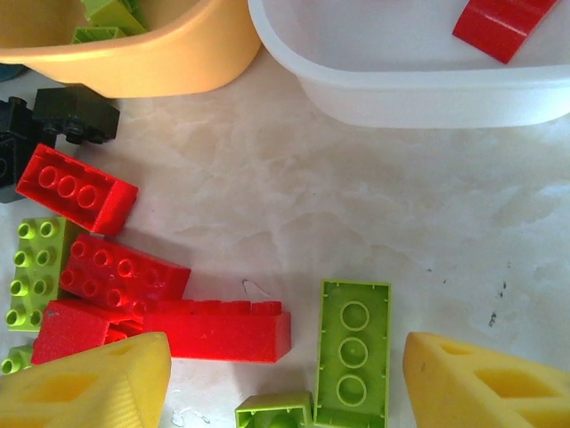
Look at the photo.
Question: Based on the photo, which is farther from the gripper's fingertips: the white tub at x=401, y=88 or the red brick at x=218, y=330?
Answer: the white tub

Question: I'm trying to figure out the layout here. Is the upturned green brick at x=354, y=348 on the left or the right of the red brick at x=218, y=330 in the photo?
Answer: right

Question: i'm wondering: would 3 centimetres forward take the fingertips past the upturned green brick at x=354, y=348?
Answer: no

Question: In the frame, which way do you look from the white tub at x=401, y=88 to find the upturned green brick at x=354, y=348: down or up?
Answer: down

